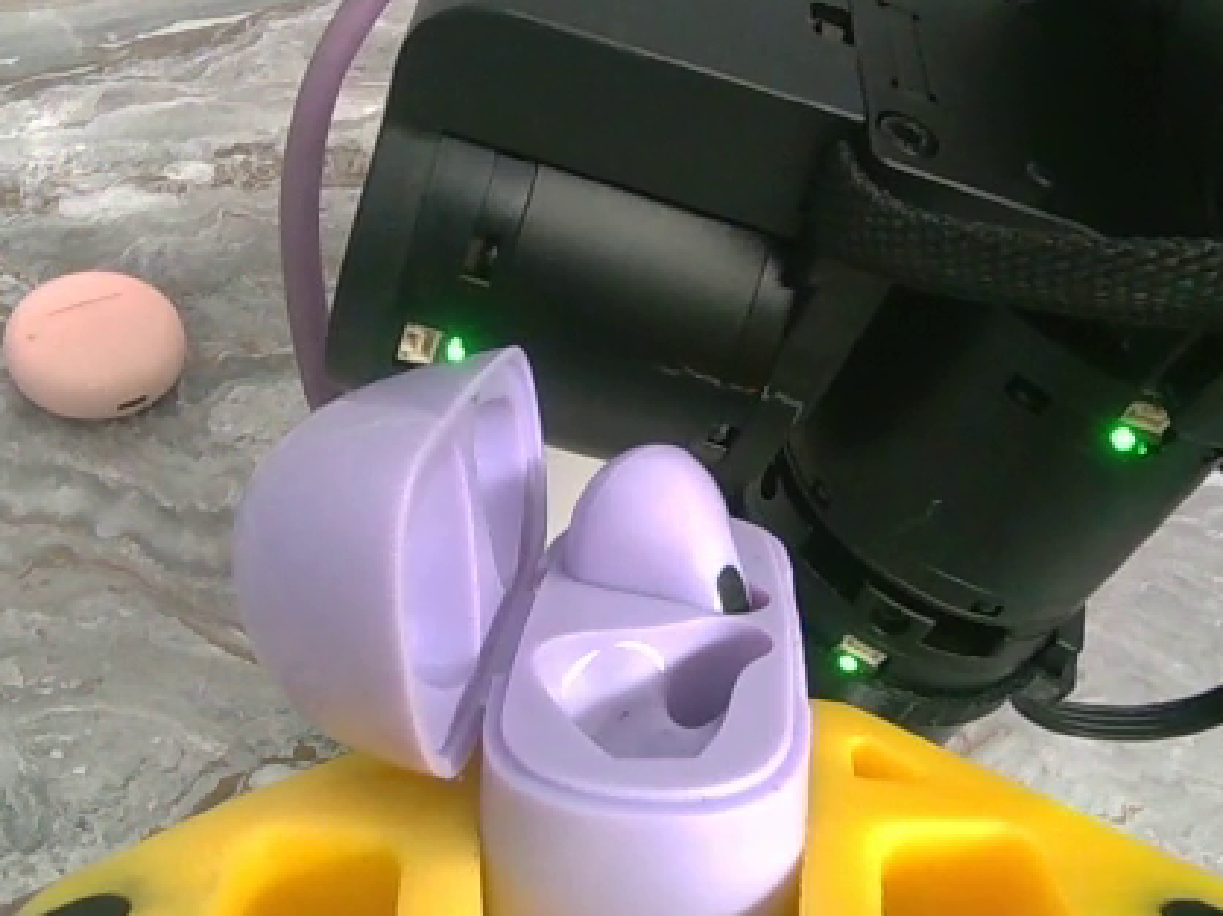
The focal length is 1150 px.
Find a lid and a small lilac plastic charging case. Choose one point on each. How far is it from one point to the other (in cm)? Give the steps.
Lid: pixel (390, 522), depth ~ 6.1 cm
Small lilac plastic charging case: pixel (639, 706), depth ~ 6.9 cm
Gap across the image ~ 1.8 cm
Depth gap = 6.9 - 6.1 = 0.8 cm
Distance = sqrt(gap across the image**2 + depth gap**2) = sqrt(1.8**2 + 0.8**2) = 2.0 cm
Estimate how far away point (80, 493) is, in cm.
31.8
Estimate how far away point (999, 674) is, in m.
0.17
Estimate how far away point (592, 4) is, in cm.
12.3
